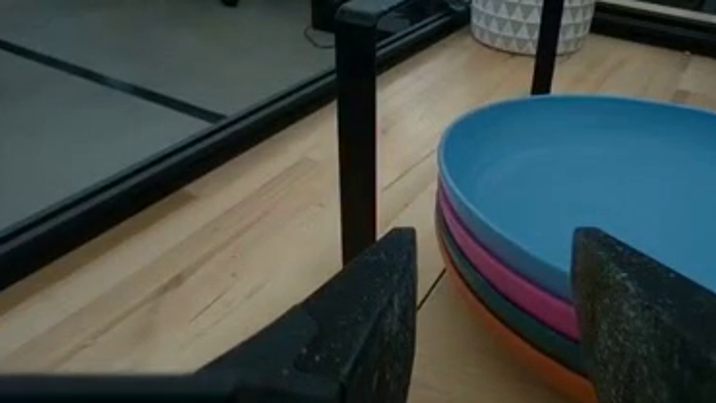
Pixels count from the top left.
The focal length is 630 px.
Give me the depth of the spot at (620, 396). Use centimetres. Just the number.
8.3
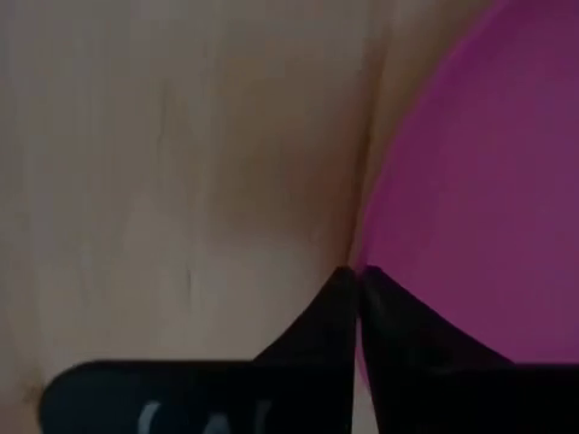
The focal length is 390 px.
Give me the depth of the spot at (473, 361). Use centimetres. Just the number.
5.7
